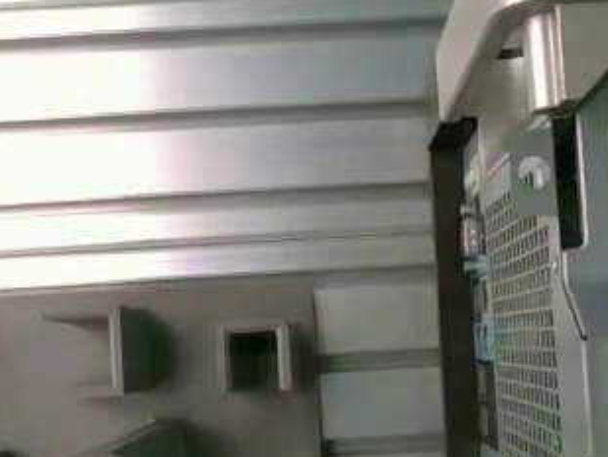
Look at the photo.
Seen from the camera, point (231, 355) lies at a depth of 32.9 centimeters.
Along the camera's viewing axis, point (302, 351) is 36.0 centimeters out.
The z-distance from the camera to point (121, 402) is 35.7 centimeters.
